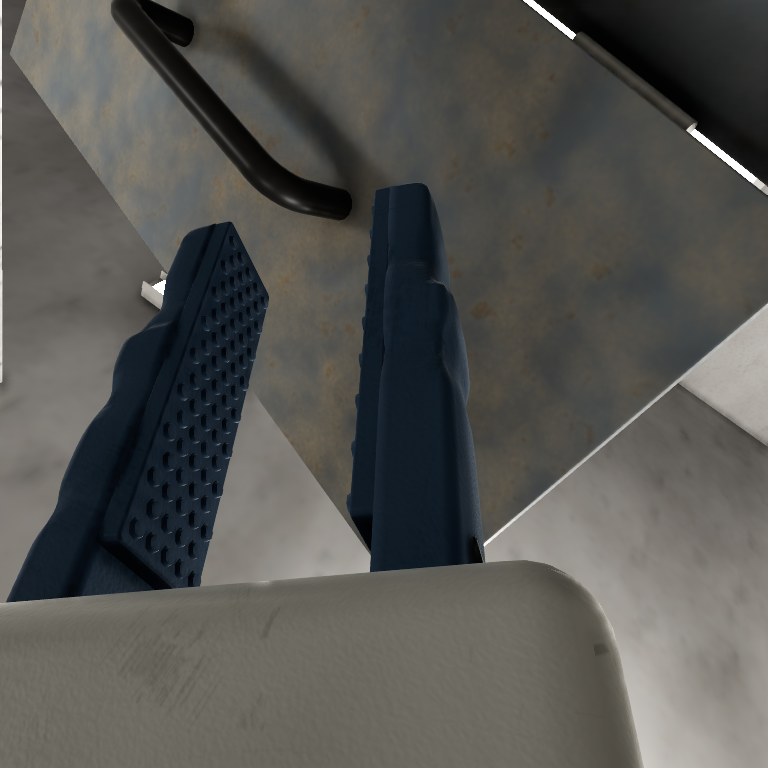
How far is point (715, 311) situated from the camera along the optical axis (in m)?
0.171

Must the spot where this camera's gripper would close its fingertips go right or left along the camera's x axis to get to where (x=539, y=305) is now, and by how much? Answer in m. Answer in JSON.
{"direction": "right", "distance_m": 0.050}

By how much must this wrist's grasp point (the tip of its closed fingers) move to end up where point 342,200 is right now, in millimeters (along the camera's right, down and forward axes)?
(-16, -36, 97)

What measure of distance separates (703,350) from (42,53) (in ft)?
1.207

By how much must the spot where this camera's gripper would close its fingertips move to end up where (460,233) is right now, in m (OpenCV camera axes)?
(0.026, -0.019, 0.078)

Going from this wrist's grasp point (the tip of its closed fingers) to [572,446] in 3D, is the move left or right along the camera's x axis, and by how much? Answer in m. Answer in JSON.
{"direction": "right", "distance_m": 0.060}

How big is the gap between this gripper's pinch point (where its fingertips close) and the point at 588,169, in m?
0.087

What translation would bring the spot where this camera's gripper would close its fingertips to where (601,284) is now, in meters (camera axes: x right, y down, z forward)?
(0.066, 0.002, 0.054)

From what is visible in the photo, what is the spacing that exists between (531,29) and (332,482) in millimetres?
176

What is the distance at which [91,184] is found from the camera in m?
2.669

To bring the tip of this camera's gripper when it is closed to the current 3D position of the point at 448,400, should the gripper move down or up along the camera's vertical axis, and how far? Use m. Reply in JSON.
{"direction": "down", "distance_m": 0.035}

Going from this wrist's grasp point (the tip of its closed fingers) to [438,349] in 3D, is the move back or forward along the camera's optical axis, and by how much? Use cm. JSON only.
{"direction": "back", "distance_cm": 4.3}

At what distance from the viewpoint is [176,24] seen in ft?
0.872

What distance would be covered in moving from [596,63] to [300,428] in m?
0.169

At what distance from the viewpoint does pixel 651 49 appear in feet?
0.639

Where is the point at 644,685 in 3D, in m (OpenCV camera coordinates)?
(0.930, 1.076, 2.205)

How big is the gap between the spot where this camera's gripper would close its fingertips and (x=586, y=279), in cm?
8.4

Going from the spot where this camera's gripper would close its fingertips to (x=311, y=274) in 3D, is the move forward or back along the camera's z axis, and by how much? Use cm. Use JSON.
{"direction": "forward", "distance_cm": 11.7}

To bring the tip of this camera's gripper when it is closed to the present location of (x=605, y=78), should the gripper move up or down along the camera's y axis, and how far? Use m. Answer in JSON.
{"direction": "up", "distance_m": 0.057}

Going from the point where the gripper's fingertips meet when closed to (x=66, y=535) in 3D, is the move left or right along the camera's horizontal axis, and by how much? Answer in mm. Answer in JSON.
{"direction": "left", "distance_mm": 42}
